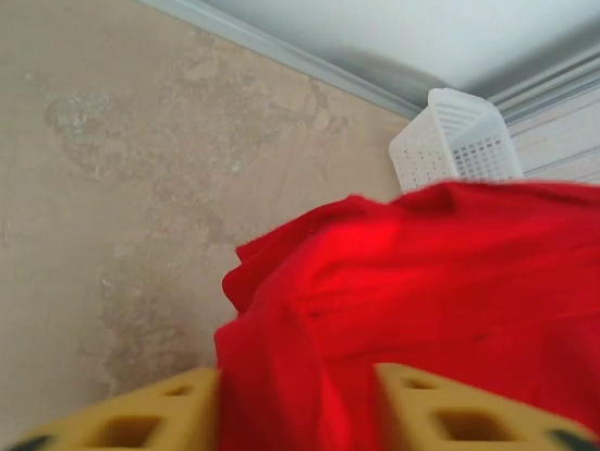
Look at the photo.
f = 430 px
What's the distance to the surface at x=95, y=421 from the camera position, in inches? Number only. 2.7
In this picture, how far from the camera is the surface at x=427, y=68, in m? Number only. 0.762
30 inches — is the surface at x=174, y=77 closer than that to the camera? Yes
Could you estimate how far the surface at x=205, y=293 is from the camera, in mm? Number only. 371
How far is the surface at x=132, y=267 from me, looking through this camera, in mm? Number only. 333
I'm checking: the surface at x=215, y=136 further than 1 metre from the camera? No
